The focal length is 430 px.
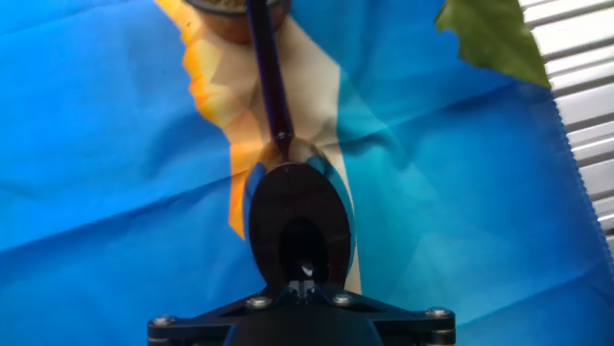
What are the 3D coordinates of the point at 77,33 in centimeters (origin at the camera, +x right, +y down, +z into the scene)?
(-24.5, -14.3, 45.9)

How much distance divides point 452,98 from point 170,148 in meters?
0.30

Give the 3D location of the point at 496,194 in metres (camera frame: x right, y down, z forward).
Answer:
(0.198, 0.027, 0.462)

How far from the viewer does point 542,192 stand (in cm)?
46.3

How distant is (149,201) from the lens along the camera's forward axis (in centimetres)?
45.1

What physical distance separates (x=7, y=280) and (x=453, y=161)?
0.48 meters

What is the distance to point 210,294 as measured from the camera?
0.45m

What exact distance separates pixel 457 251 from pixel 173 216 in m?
0.30

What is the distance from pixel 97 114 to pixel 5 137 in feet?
0.32

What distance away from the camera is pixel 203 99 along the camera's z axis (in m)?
0.45

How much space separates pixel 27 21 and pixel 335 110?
1.109 feet

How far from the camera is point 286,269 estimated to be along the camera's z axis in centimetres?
32.1

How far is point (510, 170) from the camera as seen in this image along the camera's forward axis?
464 mm

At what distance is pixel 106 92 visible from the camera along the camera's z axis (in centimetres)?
45.7

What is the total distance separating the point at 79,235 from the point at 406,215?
340 millimetres

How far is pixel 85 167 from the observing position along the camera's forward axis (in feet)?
1.48

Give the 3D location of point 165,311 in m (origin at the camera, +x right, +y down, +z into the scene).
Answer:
(-0.148, 0.146, 0.445)

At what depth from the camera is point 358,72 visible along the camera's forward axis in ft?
1.50
